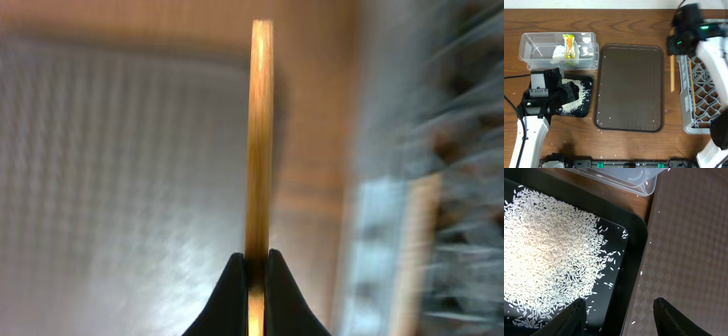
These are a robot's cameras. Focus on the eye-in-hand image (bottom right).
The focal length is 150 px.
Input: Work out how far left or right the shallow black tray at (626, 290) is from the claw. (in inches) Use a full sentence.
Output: The sideways correction needed to align the end effector with the shallow black tray at (626, 290) is 0.5in right.
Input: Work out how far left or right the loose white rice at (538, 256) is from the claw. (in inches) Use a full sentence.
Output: The sideways correction needed to align the end effector with the loose white rice at (538, 256) is 4.0in left.
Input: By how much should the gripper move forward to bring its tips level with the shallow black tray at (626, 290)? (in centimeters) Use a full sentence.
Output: In the gripper's forward direction, the gap from the tips to the shallow black tray at (626, 290) measures 9.6cm.
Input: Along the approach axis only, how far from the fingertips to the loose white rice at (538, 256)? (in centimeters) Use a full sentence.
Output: In the pointing direction, the distance still to close between the jaws and the loose white rice at (538, 256) is 9.9cm.
